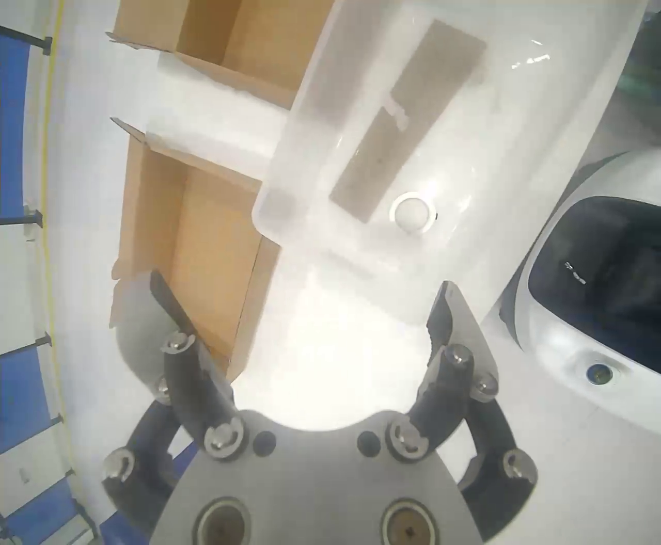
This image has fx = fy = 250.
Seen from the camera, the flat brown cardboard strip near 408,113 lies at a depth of 26.3 centimetres.
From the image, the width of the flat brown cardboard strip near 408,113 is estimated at 5.6 centimetres.
